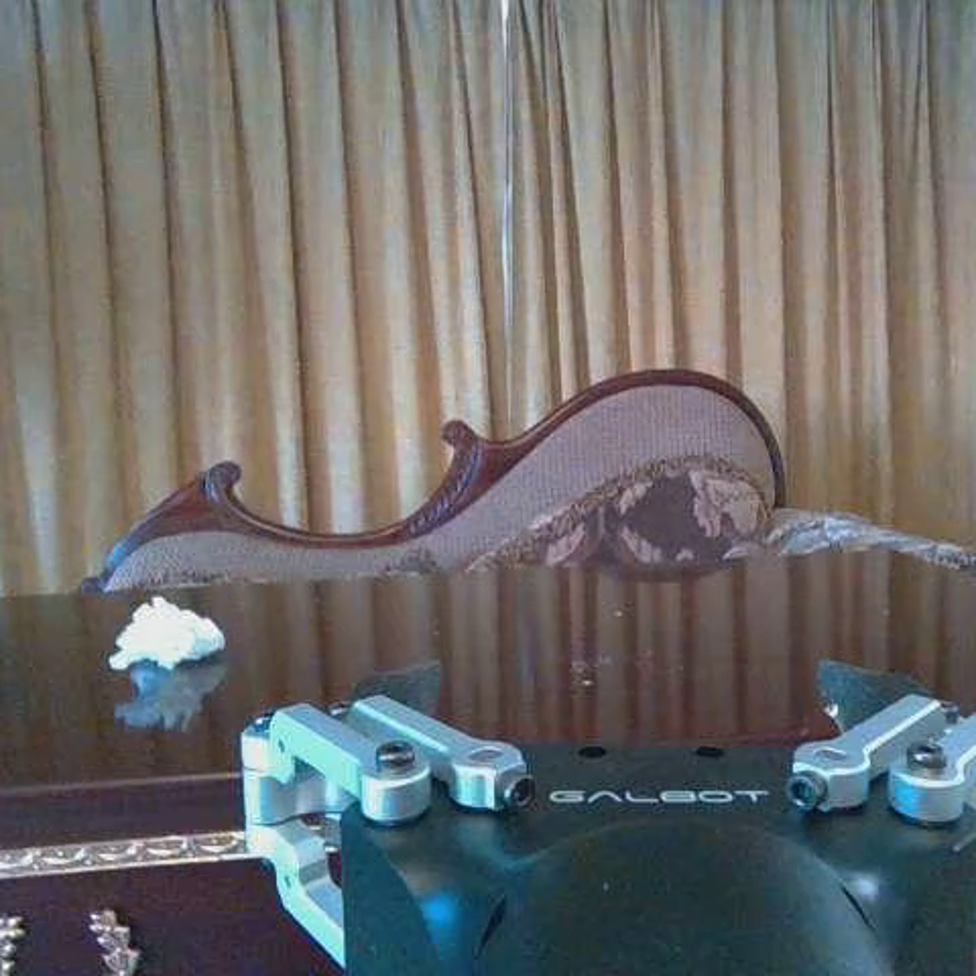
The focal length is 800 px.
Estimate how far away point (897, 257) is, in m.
2.589
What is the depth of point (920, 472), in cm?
263.5
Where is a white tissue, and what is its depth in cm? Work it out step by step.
Pixel: (165, 635)
Opposite edges: (163, 598), (166, 667)
Size in pixels = sqrt((166 - 163)**2 + (667 - 598)**2) = 69 px
True size ~ 4.3 cm
Depth = focal length * true size / size in pixels = 800 * 4.3 / 69 = 49.9 cm
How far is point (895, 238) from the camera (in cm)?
258.3
